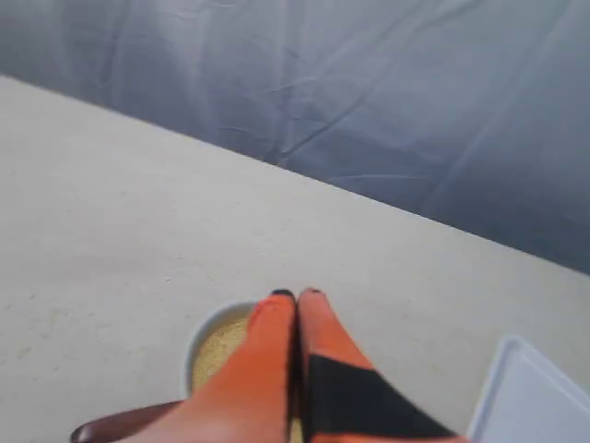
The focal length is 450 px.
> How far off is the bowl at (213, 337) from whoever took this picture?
Approximately 34.3 cm.
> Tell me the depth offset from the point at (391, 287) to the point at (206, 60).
Estimated 9.2 cm.
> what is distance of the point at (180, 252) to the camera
Approximately 44.3 cm.
